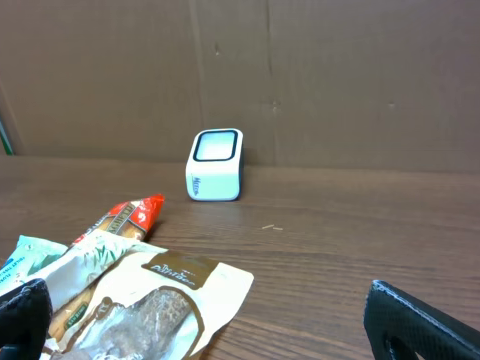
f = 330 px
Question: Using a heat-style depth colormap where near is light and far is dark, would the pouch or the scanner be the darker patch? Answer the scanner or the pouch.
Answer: the scanner

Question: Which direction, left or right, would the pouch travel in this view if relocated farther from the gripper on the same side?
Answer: left

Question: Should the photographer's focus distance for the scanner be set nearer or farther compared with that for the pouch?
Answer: farther

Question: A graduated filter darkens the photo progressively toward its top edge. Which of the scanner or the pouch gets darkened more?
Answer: the scanner

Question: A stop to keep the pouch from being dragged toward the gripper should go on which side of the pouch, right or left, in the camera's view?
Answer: right

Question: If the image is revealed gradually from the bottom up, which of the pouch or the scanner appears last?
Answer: the scanner

